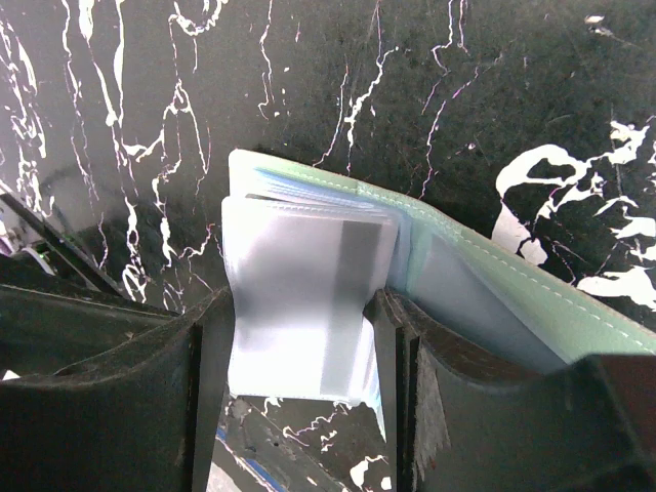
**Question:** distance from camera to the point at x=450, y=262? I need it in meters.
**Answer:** 0.125

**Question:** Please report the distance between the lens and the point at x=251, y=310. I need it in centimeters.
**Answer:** 15.5

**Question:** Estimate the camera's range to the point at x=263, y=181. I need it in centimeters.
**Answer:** 15.3

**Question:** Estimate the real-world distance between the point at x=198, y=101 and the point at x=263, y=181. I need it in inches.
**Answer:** 2.1

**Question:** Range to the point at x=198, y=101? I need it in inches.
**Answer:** 6.8

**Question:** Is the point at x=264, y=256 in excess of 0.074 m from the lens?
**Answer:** Yes

